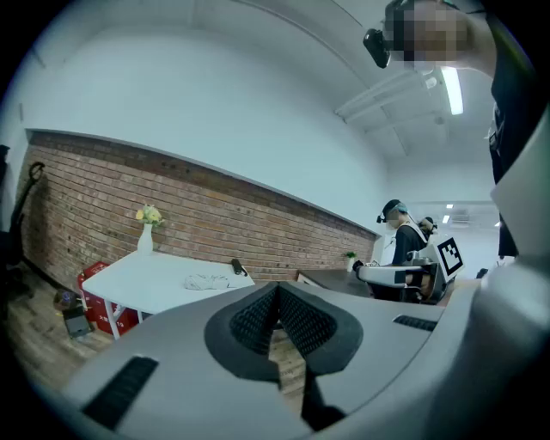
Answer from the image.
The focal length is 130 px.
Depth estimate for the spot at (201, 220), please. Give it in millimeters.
861 millimeters, roughly.

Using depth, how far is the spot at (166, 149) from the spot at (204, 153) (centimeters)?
Around 24.8 centimeters.

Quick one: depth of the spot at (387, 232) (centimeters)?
Around 215.4 centimeters.

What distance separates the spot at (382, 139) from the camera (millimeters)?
Depth: 1766 millimeters.

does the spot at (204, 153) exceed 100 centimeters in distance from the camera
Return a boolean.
False

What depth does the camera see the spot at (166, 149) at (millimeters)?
About 609 millimeters.

